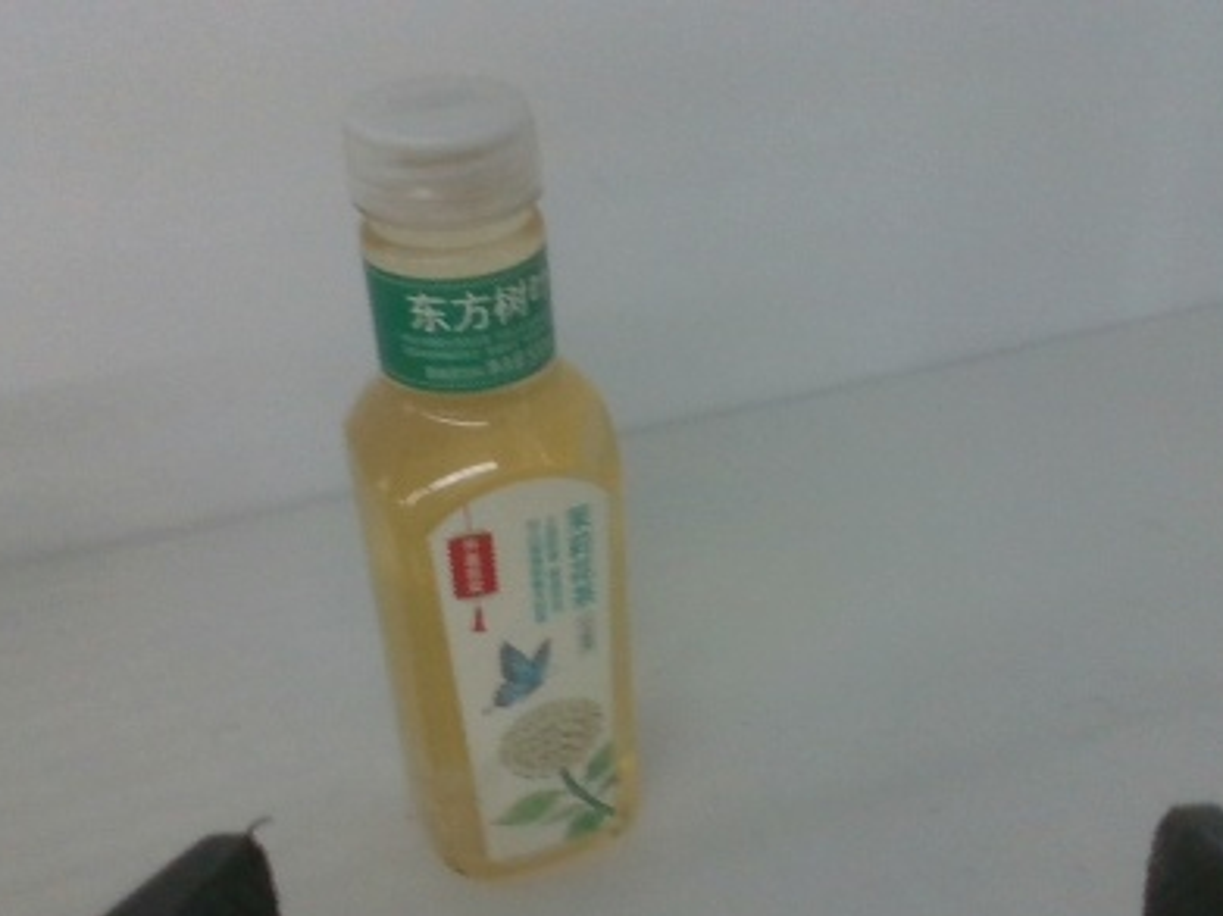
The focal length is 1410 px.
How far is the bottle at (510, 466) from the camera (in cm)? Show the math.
Physical size ≈ 6.2 cm
Endpoints: (359, 495), (617, 447)
Apparent size = √((617 − 359)² + (495 − 447)²) = 262 px
Distance = focal length × physical size / apparent size = 1410 × 6.2 / 262 = 33.4 cm
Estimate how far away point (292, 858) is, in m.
0.41
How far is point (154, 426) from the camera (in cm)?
52.4
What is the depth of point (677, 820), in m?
0.41
